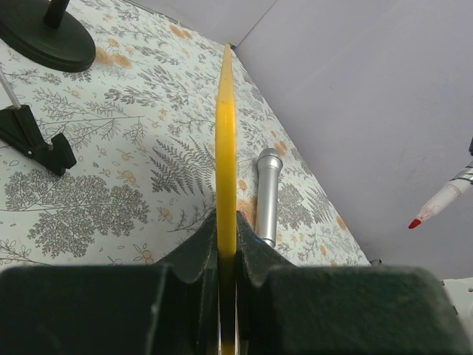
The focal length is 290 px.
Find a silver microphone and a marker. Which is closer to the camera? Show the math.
Silver microphone: pixel (270, 162), depth: about 52.7 cm
Marker: pixel (457, 186), depth: about 16.2 cm
Comparison: 16.2 < 52.7
Answer: marker
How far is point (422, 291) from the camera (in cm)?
3.3
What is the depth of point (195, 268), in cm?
7.3
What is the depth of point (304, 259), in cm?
50.0
